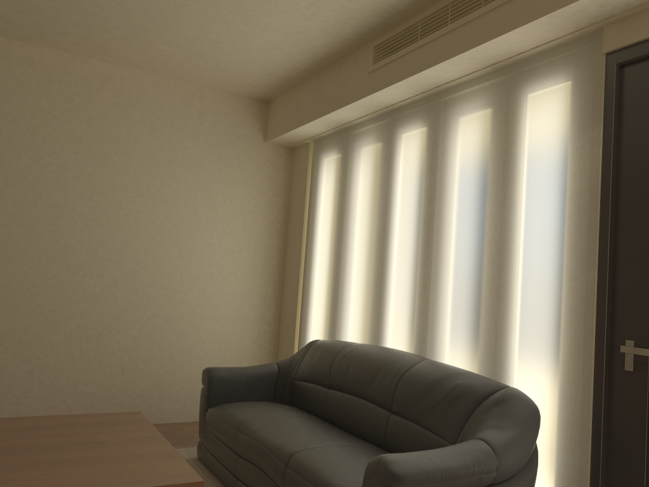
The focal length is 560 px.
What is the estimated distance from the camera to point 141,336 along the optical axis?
4770 millimetres

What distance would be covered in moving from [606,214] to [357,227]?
205 centimetres

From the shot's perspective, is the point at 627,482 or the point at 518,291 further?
the point at 518,291

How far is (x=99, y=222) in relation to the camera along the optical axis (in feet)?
15.2

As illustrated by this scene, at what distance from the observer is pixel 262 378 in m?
4.08

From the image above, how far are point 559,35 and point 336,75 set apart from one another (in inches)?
73.1

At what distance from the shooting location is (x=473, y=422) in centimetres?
261

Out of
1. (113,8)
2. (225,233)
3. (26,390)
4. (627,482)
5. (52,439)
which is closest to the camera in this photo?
(627,482)

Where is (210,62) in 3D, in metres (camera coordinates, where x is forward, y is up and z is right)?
(4.52, 1.46, -0.92)

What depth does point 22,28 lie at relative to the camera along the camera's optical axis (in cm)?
414

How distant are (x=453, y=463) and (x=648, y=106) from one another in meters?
1.75

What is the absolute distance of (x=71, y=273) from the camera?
451 centimetres

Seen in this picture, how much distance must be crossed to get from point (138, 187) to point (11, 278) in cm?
120

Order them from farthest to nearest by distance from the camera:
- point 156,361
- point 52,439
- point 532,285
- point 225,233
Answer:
1. point 225,233
2. point 156,361
3. point 532,285
4. point 52,439

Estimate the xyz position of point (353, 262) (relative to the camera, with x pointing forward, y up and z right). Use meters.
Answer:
(4.33, -0.14, 0.23)

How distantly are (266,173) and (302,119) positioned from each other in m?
0.84

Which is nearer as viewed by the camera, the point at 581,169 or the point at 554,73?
the point at 581,169

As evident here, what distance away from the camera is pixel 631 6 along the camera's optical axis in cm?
246

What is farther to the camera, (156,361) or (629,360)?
(156,361)

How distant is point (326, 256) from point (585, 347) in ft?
8.14

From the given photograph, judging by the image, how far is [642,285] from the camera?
94.9 inches

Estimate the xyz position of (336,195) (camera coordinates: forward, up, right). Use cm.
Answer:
(466, 40, 10)

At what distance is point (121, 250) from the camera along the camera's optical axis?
185 inches
